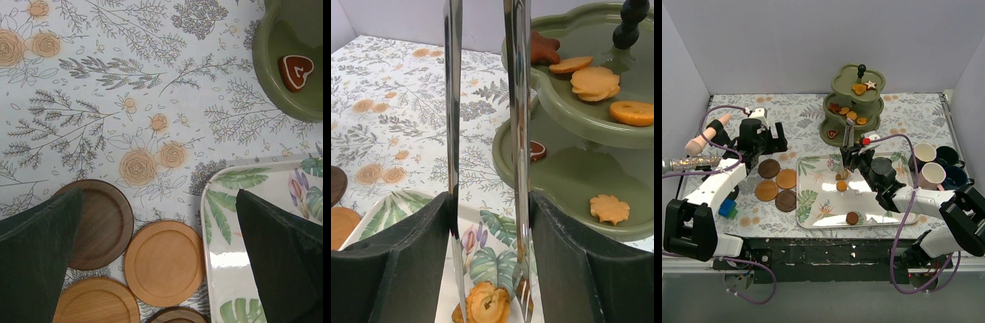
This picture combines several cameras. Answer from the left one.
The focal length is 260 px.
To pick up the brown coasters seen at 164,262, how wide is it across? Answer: I'd estimate 8.5 cm.
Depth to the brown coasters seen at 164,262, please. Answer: About 27.7 cm from the camera.
